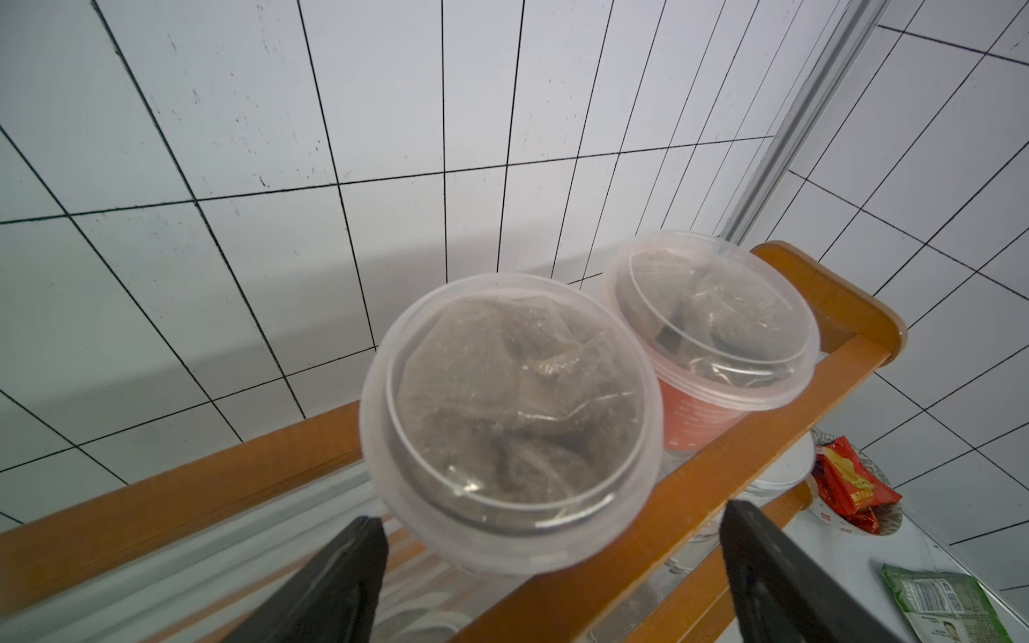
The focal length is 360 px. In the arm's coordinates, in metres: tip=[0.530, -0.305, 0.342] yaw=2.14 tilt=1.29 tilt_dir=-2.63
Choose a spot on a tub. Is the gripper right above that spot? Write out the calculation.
Tub: pixel (509, 423)
Spot straight below the gripper: (527, 525)
Offset right in the picture ≈ -0.009 m
Offset up in the picture ≈ 0.013 m
Picture right, in the arm's axes = (cos(yaw), sin(yaw)) = (cos(2.14), sin(2.14)) = (-0.539, 0.842)
Picture up, in the arm's axes = (-sin(yaw), cos(yaw)) = (-0.842, -0.539)
Move = offset right × picture right + offset up × picture up = -0.009 × (-0.539, 0.842) + 0.013 × (-0.842, -0.539) = (-0.006, -0.015) m
New position = tip + move = (0.530, -0.305) + (-0.006, -0.015) = (0.524, -0.320) m
Distance to move = √((-0.006)² + (-0.015)²) = 0.016 m
Lined up (within 0.02 m)? 0.016 < 0.02, so yes
